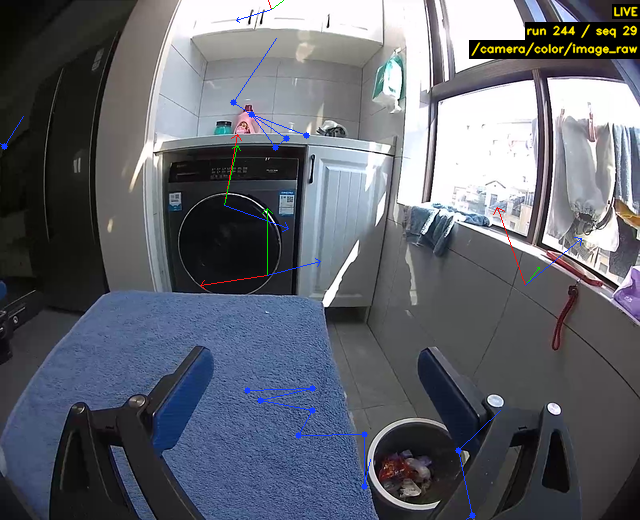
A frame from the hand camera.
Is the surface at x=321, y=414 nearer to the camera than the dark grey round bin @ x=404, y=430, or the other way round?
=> the surface at x=321, y=414
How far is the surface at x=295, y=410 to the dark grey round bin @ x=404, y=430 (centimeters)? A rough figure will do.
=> 36 centimetres
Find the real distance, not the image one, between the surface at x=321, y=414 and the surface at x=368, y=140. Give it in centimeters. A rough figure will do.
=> 148 centimetres
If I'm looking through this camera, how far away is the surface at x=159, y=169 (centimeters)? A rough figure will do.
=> 88 centimetres
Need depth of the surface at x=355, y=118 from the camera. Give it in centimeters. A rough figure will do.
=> 144 centimetres
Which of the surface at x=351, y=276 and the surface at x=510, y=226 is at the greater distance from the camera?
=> the surface at x=351, y=276
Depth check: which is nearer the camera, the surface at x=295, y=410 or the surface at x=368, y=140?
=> the surface at x=295, y=410
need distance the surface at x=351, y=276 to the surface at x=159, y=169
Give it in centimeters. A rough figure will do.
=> 108 centimetres
